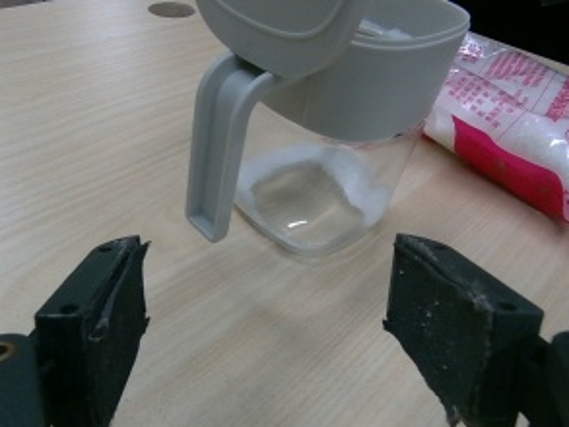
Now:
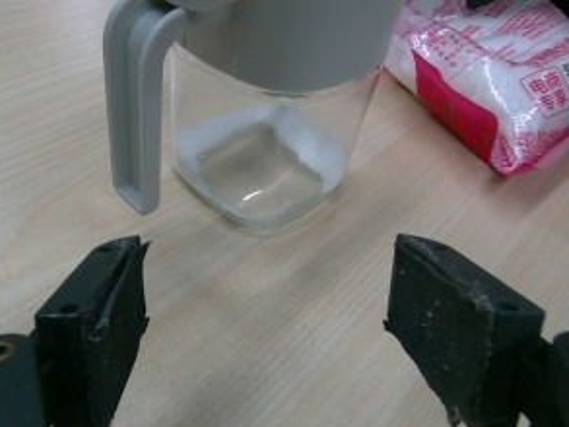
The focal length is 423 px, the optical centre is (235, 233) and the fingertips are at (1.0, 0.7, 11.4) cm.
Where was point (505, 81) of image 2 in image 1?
[553, 136]
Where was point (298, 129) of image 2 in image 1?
[344, 168]
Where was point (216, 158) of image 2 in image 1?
[266, 189]
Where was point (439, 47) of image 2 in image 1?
[477, 107]
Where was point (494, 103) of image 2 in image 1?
[549, 160]
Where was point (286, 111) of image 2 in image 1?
[335, 152]
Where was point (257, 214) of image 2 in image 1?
[307, 243]
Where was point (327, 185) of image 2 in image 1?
[368, 219]
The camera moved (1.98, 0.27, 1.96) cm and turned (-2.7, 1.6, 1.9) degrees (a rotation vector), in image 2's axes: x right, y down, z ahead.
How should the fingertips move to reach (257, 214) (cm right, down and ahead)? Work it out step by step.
Same point in image 1: (307, 243)
Lens distortion: small
Corrected for the turn = (307, 243) rotated by (2.7, -1.6, -1.9) degrees = (295, 221)
Disparity in x = 295 - 257 = 38 px
Pixels from centre = 295 - 235 = 60 px
Depth = (focal length * move right - pixels from centre * move ahead) / disparity = (423 * 1.98 - 60 * 1.96) / 38 = (837.54 - 117.6) / 38 = 719.94 / 38 = 18.9 cm
Right of the camera = (x - centre x) * depth / focal length = (257 - 235) * 18.9 / 423 = 1.0 cm
Down from the camera = (y - centre y) * depth / focal length = (214 - 233) * 18.9 / 423 = -0.8 cm
From the fingertips = (right, down, depth) - fingertips = (1.0, -0.8, 18.9) - (1.0, 0.7, 11.4) = (0.0, -1.5, 7.5) cm
Between the fingers? no
